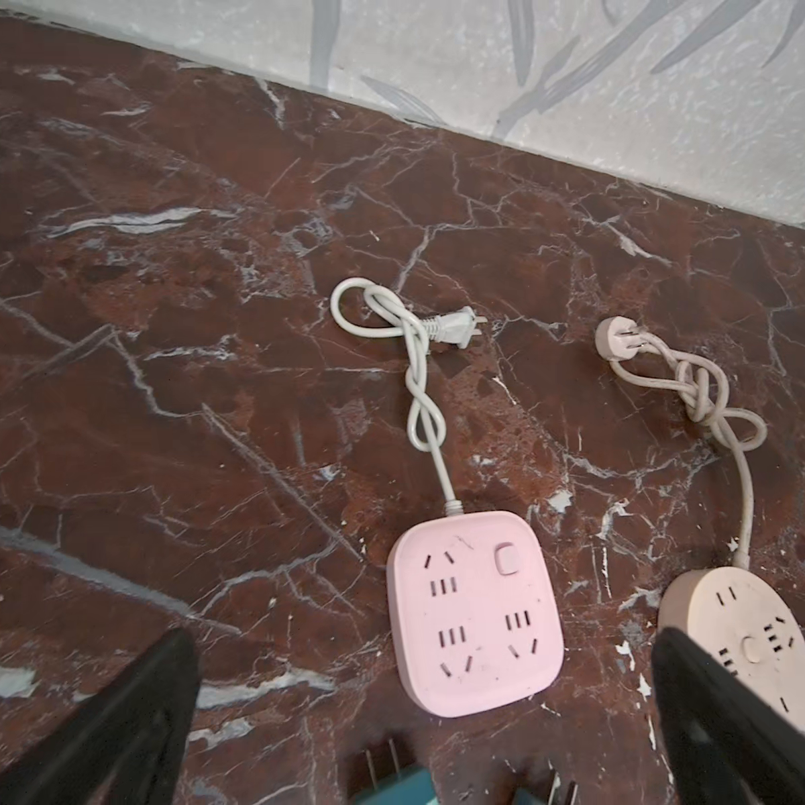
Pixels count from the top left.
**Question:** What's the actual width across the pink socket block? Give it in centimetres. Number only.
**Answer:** 10

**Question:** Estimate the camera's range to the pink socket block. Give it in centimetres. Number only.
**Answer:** 27

